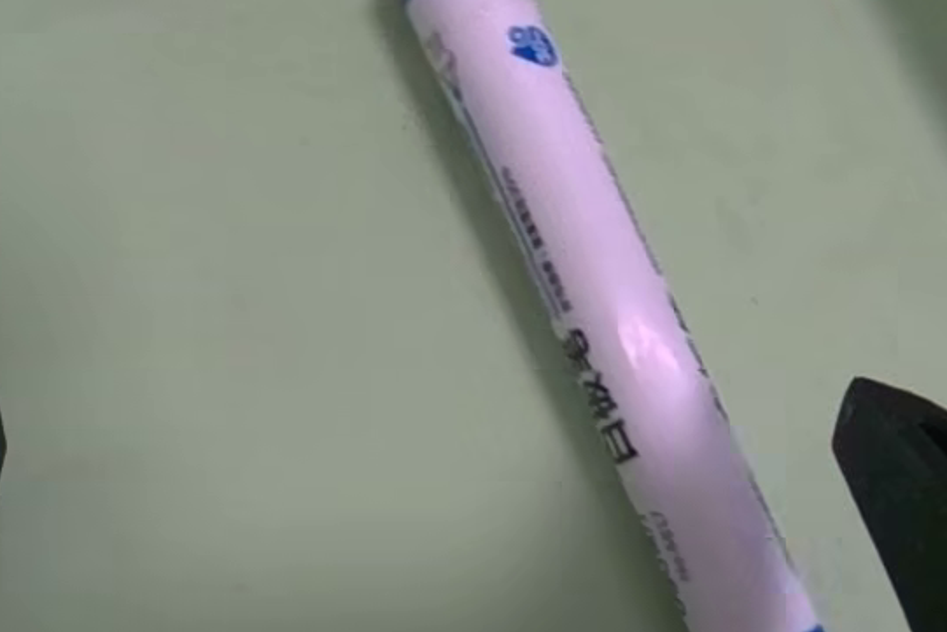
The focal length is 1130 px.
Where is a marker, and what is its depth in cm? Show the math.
Position in the image: (618, 319)
Edge pixels: (615, 462), (725, 412)
Span in pixels = sqrt((725 - 615)^2 + (462 - 412)^2) = 121 px
Real span ≈ 1.5 cm
Distance from the camera = focal length * real span / span in pixels = 1130 * 1.5 / 121 = 14.0 cm
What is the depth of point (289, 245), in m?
0.165
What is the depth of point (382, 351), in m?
0.162
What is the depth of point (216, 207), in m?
0.166
